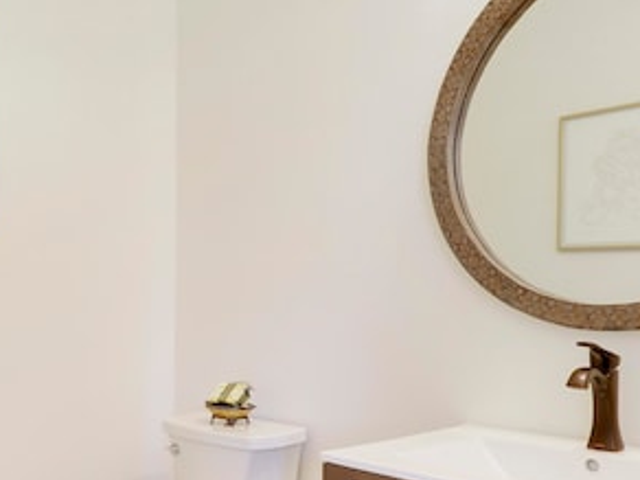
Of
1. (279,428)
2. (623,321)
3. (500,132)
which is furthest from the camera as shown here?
(279,428)

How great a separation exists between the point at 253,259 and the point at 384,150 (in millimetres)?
567

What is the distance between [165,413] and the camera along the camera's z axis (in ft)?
7.67

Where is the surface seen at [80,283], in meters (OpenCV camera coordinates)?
(-0.78, 0.14, 2.16)

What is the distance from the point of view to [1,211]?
200 cm

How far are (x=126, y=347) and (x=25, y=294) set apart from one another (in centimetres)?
39

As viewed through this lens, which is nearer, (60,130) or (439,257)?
(439,257)

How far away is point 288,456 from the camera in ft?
6.07

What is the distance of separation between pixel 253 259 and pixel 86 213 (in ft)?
1.92

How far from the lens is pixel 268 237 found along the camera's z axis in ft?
6.77

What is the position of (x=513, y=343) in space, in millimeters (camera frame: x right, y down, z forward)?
(412, 226, 1493)

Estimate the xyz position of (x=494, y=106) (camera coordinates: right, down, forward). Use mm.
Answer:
(378, -286, 1600)

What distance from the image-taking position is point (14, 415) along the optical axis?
1964 mm

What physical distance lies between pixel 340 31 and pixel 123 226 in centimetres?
95

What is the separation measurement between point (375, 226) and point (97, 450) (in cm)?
119

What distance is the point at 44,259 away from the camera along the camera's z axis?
6.85 ft

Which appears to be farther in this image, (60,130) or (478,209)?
(60,130)

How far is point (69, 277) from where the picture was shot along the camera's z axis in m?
2.14

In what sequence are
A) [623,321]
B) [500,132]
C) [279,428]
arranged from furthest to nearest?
1. [279,428]
2. [500,132]
3. [623,321]

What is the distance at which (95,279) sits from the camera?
2.20 metres

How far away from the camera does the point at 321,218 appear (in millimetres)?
1916

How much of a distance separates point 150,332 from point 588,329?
4.82ft

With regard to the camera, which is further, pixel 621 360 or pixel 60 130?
pixel 60 130
